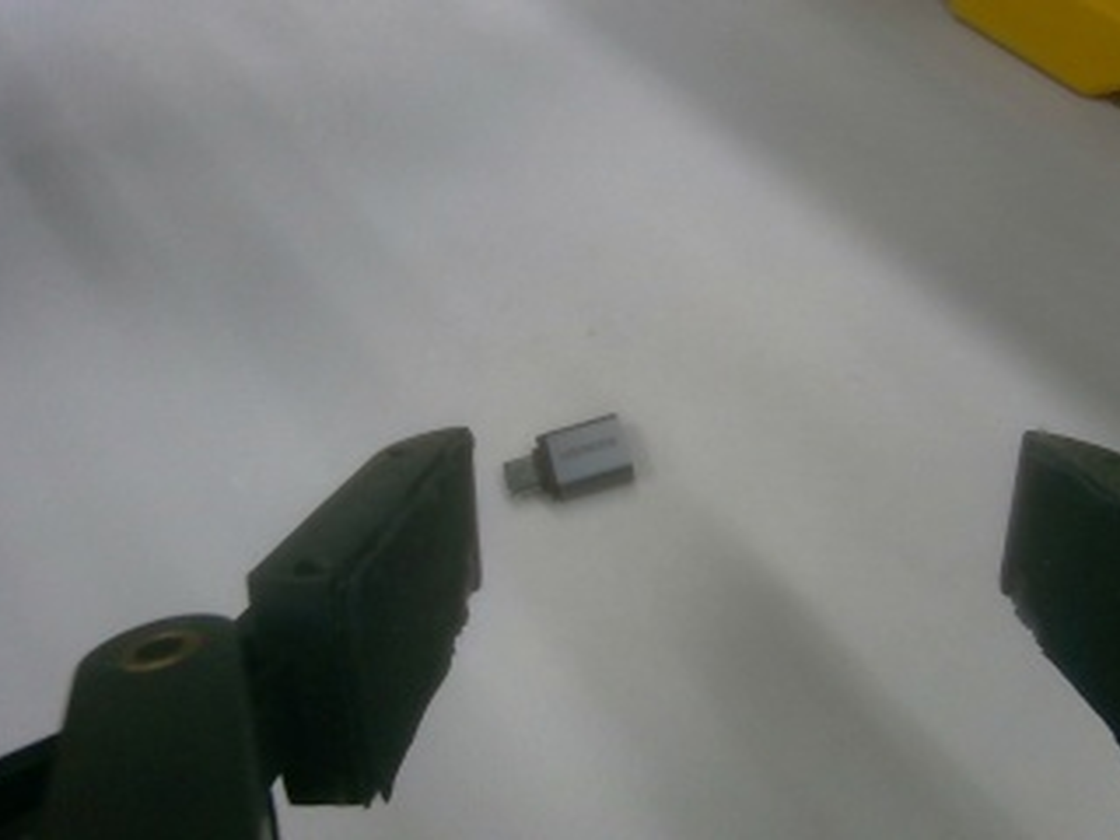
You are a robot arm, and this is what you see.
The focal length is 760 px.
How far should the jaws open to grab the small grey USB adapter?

1.3 centimetres.

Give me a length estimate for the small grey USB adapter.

2.6 centimetres.

